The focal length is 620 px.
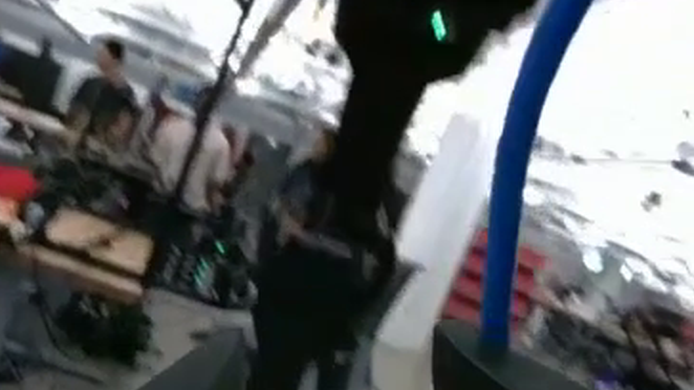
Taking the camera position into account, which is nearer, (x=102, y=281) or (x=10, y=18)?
(x=102, y=281)

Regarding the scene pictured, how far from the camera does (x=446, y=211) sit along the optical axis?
568.4cm

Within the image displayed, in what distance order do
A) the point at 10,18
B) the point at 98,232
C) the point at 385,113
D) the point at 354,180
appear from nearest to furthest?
the point at 385,113, the point at 354,180, the point at 98,232, the point at 10,18

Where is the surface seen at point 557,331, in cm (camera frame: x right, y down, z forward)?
(179.0, 118.6, 548.0)

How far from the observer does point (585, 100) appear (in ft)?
16.815

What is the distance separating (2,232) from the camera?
176.8cm

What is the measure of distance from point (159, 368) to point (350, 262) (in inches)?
119.71

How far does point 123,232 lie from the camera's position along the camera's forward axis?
2282mm

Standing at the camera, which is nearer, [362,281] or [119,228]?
[362,281]

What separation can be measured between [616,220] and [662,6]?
72.44 inches

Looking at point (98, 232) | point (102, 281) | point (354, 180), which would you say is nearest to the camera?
point (354, 180)

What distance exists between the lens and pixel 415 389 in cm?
488.6

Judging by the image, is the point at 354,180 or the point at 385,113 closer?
the point at 385,113

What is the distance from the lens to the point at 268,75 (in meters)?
4.408

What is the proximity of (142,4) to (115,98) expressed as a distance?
5.467ft

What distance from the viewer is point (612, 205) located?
5285 millimetres

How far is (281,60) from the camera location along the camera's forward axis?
4.415 metres

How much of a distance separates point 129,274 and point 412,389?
3.449m

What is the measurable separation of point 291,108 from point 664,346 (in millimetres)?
3780

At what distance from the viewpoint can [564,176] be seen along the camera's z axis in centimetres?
529.0

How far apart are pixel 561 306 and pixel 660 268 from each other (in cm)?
84.3

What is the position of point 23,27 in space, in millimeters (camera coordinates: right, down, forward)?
(-2600, -1350, 4802)

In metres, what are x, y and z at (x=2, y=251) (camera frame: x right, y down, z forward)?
(-1.004, 0.162, 1.695)
